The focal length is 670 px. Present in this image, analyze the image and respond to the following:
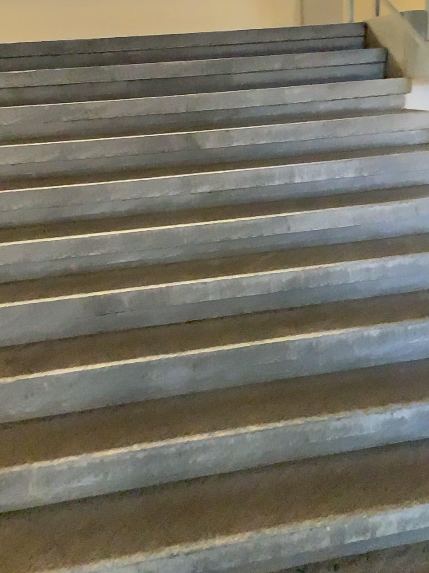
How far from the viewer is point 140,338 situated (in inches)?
95.5

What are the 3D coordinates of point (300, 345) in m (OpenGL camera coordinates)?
(0.31, -0.21, -2.40)

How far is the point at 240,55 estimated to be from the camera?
12.5 ft

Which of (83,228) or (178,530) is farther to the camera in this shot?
(83,228)

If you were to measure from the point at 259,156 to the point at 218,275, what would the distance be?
2.87 feet

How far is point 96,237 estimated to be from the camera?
2.76 meters

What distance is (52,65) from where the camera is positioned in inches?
145

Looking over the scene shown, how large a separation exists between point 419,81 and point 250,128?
110cm

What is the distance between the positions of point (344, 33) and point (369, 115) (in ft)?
2.94

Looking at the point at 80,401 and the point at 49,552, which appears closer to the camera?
the point at 49,552

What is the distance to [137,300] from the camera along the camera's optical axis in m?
2.53

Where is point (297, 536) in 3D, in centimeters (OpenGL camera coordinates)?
(24, -71, -193)

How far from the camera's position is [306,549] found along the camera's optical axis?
6.39 feet

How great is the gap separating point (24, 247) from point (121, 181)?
58 cm

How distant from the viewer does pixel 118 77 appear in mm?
3618

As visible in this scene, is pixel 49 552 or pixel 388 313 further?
pixel 388 313

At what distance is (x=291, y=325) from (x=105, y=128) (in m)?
1.50

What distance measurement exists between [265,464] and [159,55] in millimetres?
2557

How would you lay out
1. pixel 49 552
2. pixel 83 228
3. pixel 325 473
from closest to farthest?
pixel 49 552 → pixel 325 473 → pixel 83 228

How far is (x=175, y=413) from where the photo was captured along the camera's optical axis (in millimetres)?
2235

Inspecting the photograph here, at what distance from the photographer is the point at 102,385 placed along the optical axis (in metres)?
2.25

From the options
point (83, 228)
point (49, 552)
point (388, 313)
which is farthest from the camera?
point (83, 228)

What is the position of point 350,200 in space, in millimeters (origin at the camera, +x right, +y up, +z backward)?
(624, 394, -3059)
